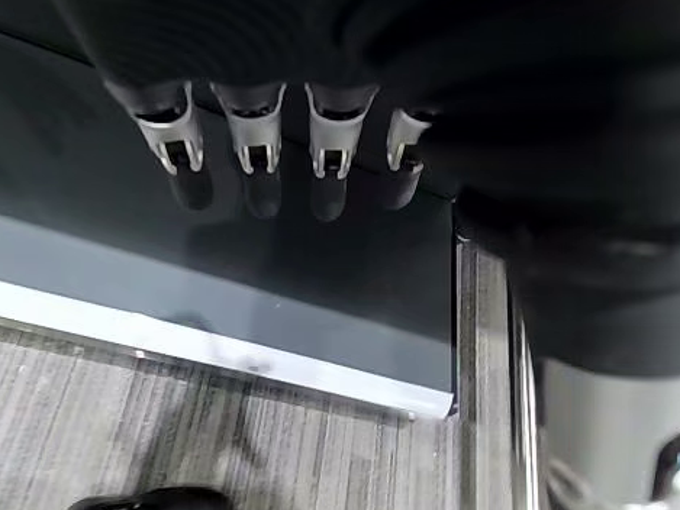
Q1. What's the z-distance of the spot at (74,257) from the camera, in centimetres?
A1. The spot at (74,257) sits about 46.2 cm away.

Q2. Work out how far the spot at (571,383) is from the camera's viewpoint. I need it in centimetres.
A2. It's roughly 6.5 cm from the lens.

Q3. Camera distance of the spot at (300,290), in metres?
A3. Estimated at 0.544 m.

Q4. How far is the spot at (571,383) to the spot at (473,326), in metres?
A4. About 0.794 m, straight-line.

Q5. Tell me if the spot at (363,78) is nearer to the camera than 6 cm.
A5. Nope

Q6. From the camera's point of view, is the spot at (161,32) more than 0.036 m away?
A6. Yep

